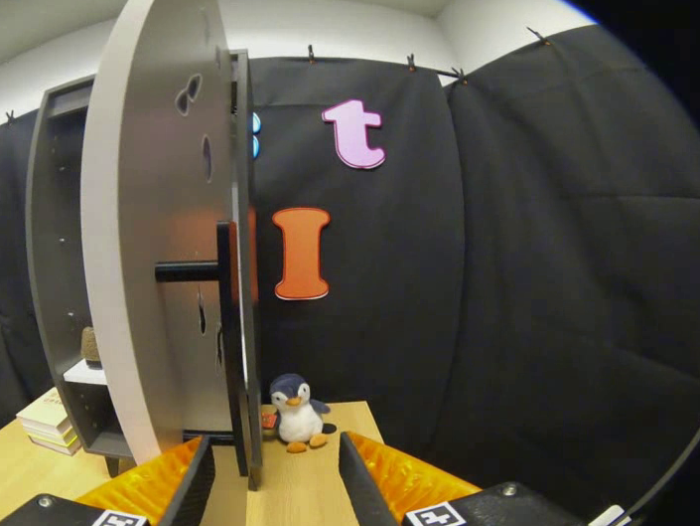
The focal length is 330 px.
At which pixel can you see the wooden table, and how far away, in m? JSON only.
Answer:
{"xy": [301, 520], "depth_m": 0.420}

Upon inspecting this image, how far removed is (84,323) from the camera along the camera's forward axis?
47.2 centimetres

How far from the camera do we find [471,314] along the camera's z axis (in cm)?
95.3

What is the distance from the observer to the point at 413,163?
896mm

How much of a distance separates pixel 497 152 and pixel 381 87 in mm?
397

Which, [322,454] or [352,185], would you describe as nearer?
[322,454]

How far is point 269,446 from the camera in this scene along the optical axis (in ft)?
2.13

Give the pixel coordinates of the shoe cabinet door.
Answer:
(152,231)

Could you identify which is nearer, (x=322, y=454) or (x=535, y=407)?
(x=322, y=454)

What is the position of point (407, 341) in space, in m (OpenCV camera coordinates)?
(0.180, 0.261, 0.944)

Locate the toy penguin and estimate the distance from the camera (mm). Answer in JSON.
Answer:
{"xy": [298, 414], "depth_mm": 670}

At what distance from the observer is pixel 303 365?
2.990 feet

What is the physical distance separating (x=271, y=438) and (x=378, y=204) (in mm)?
766

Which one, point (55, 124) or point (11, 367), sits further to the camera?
point (11, 367)

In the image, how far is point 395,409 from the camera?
0.97m

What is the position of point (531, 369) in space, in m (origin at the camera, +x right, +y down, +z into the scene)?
(0.559, 0.321, 0.808)

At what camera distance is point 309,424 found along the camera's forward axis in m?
0.68

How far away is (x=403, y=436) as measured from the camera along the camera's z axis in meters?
0.98

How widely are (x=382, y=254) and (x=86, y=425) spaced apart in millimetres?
868

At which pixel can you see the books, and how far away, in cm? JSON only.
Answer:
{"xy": [51, 421], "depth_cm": 41.3}

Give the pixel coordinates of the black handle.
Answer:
(195, 271)

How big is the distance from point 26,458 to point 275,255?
36.59 inches
